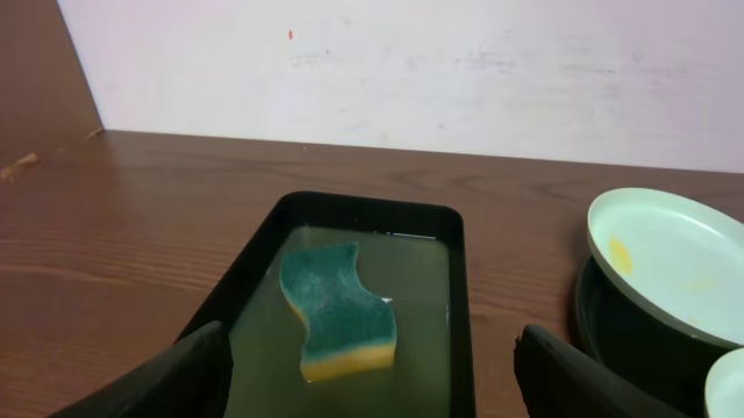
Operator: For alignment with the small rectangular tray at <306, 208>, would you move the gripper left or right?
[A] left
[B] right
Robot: A
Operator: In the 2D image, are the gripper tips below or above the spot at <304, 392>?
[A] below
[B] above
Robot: B
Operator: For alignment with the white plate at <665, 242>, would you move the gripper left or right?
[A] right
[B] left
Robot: A
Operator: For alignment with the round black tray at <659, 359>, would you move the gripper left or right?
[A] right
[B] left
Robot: A
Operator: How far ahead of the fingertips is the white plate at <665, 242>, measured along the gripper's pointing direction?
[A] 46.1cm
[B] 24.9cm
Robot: B
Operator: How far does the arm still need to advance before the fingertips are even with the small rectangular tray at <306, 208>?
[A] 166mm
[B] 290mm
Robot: B
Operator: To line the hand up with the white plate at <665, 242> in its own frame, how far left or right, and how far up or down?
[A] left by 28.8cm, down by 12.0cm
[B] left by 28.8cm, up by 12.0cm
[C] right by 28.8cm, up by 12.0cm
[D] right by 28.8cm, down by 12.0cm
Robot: D
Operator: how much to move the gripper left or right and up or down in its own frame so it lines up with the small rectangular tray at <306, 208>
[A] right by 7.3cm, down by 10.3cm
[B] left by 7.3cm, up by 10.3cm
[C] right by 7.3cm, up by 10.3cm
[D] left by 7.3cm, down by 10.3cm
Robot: D
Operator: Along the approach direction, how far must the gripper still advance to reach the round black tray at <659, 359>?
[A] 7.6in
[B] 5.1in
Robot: B
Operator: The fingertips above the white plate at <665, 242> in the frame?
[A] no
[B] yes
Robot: A
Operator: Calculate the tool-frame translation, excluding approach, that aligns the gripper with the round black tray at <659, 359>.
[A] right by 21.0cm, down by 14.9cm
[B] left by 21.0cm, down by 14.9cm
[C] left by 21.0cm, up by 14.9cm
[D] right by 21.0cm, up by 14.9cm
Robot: A
